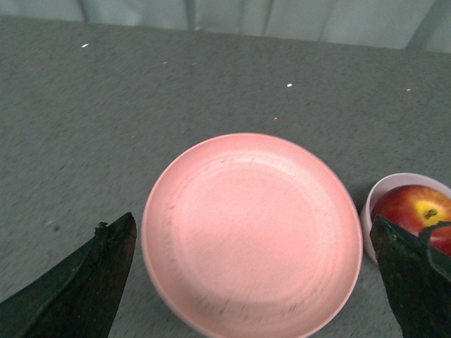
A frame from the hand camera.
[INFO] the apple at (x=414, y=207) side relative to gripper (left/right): right
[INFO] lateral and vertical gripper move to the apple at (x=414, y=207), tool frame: right 171 millimeters, then down 95 millimeters
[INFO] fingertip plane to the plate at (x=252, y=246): 141 millimeters
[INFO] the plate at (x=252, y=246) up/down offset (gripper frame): down 150 millimeters
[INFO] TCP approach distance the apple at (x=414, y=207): 136 millimeters
